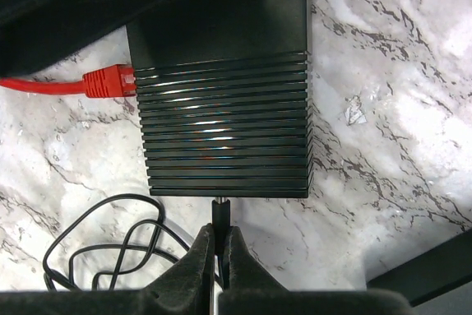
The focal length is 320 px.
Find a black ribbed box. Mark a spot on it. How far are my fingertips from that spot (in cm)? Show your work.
Where the fingertips would meet: at (225, 233), depth ≈ 14.9 cm
Black ribbed box: at (221, 59), depth ≈ 11.0 cm
Ahead = object depth − fingertip depth = 11.0 − 14.9 = -3.9 cm
Right of the fingertips ≈ 0.0 cm
Down from the fingertips ≈ -6.5 cm
Distance = √(ahead² + right² + down²) = √((-3.9)² + 0.0² + (-6.5)²) = 7.6 cm
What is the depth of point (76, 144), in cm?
17.1
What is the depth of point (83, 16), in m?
0.086
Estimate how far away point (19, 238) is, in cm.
20.6
